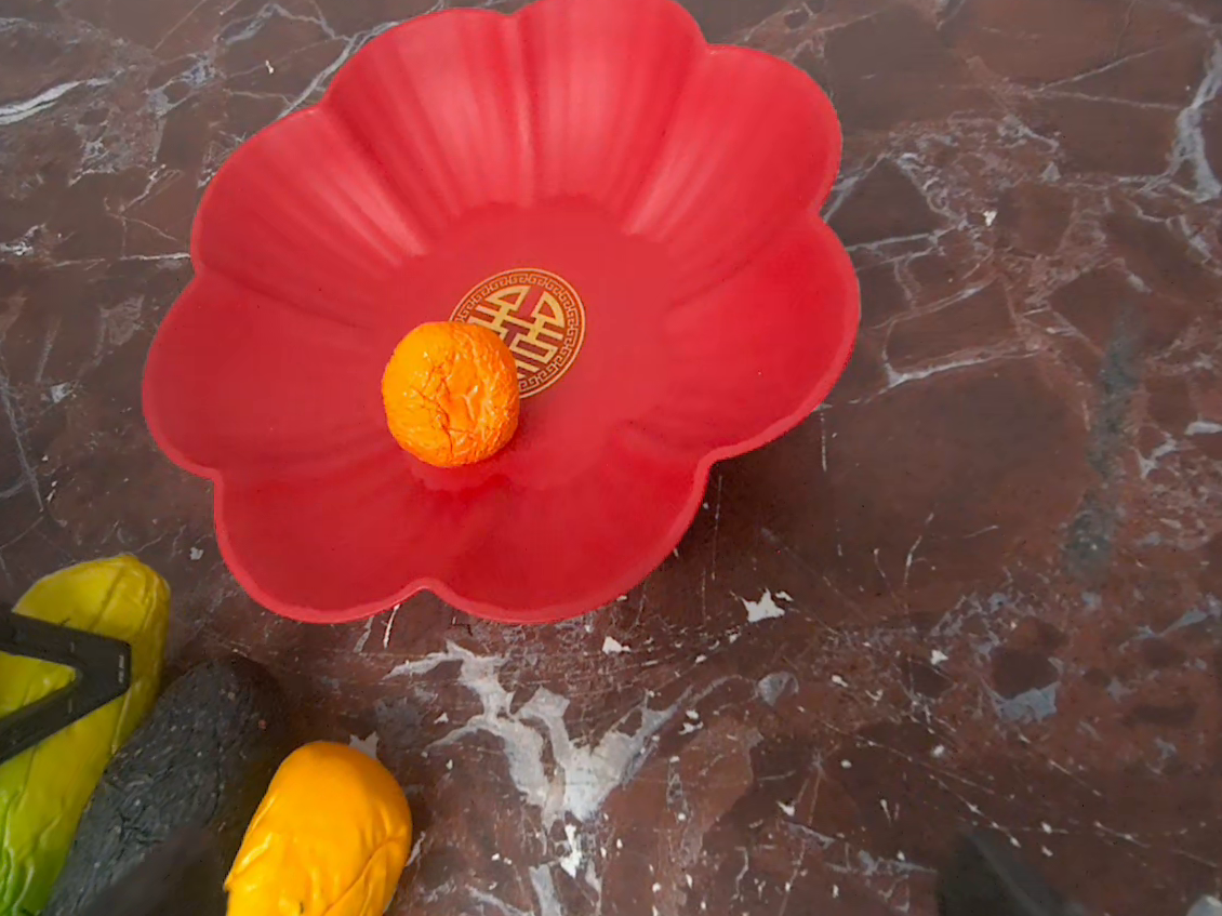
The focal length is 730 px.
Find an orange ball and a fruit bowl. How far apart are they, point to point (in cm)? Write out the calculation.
Orange ball: pixel (452, 395), depth ~ 24.4 cm
Fruit bowl: pixel (572, 51), depth ~ 30.4 cm
Gap in the image plane ~ 14.3 cm
Depth gap = 30.4 - 24.4 = 6.0 cm
Straight-line distance = sqrt(gap in the image plane**2 + depth gap**2) = sqrt(14.3**2 + 6.0**2) = 15.5 cm
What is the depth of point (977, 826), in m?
0.20
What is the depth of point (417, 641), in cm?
25.7
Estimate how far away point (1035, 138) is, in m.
0.29
